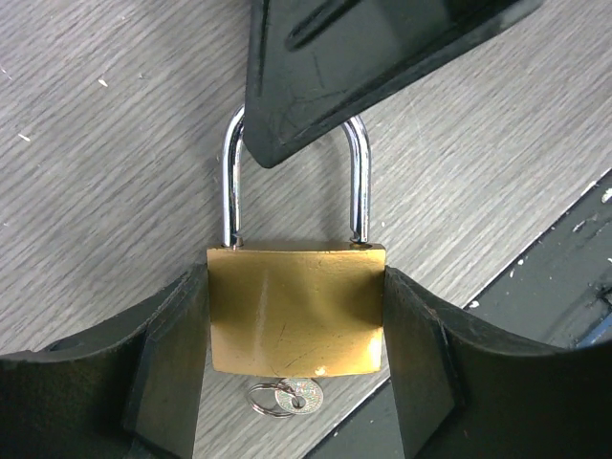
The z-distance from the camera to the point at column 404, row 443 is 11 centimetres.
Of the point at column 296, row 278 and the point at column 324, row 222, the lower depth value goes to the point at column 296, row 278.
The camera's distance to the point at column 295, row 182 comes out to 16 centimetres.
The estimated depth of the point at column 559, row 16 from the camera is 17 centimetres.
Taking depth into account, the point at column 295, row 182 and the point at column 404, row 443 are 10 centimetres apart.
